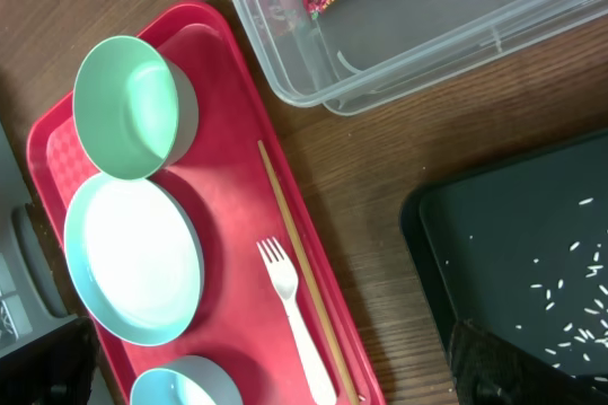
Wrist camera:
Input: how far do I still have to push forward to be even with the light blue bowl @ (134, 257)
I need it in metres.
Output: about 0.255 m
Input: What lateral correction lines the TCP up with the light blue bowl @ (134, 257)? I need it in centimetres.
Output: left by 14.8 cm
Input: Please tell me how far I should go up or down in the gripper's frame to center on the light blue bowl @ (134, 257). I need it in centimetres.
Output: down by 14.3 cm
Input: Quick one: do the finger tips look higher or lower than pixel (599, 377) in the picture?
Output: higher
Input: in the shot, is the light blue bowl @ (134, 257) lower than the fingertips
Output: no
